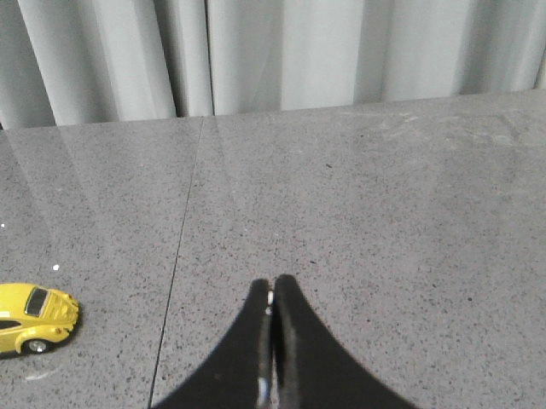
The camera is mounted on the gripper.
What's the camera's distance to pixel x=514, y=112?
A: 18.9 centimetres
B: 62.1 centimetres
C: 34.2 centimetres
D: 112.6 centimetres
B: 62.1 centimetres

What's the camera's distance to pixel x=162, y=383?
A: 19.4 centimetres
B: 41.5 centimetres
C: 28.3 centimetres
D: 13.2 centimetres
C: 28.3 centimetres

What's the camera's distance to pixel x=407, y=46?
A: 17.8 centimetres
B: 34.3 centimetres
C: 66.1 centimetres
C: 66.1 centimetres

